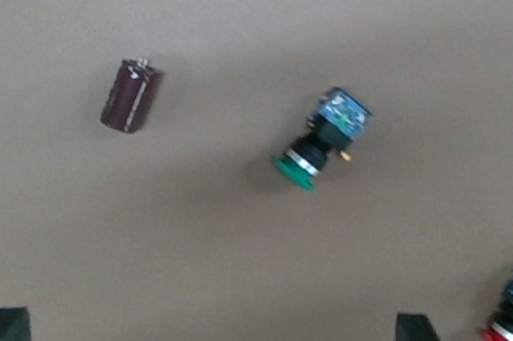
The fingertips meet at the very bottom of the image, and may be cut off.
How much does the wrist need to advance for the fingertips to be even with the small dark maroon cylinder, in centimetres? 30.9 centimetres
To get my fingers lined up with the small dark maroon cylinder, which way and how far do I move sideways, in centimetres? 8.1 centimetres to the left
